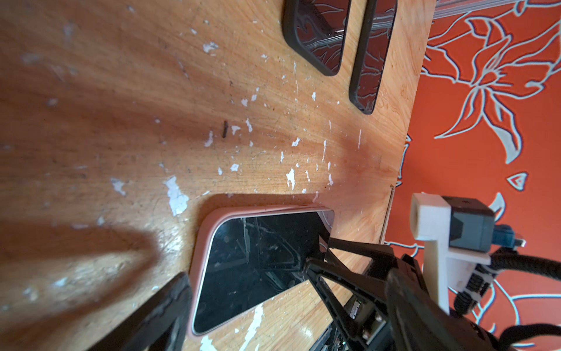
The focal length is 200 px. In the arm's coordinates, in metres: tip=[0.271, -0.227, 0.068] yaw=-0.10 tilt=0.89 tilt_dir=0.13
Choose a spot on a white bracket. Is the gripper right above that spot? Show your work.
White bracket: at (431, 218)
Spot straight below the gripper: (227, 244)
Offset right in the picture ≈ 0.114 m
Offset up in the picture ≈ -0.001 m
Picture right, in the arm's axes = (cos(yaw), sin(yaw)) = (cos(-0.10), sin(-0.10)) = (0.995, -0.100)
Picture up, in the arm's axes = (-sin(yaw), cos(yaw)) = (0.100, 0.995)
Move = offset right × picture right + offset up × picture up = 0.114 × (0.995, -0.100) + (-0.001) × (0.100, 0.995) = (0.113, -0.012) m
New position = tip + move = (0.271, -0.227) + (0.113, -0.012) = (0.384, -0.239) m
Distance to move = √(0.113² + (-0.012)²) = 0.114 m
Lined up (within 0.02 m)? 0.114 ≥ 0.02, so no
